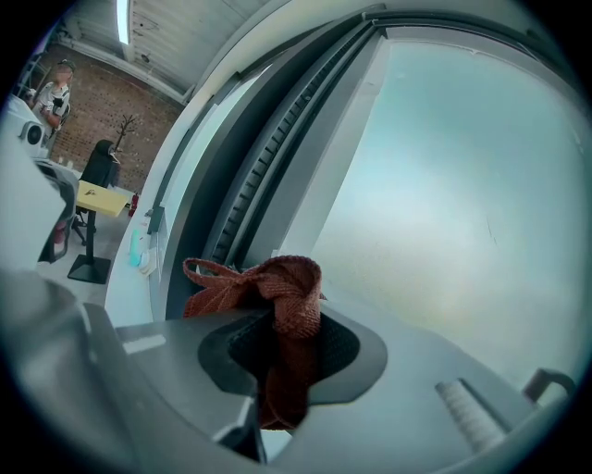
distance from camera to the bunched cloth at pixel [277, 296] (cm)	7.9
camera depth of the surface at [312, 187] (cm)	19.2
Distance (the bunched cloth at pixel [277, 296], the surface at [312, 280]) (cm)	2.4
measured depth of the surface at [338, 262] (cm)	15.2
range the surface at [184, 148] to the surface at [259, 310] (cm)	191.7
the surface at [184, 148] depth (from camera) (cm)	119.2
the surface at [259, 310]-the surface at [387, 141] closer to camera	surface at [259, 310]
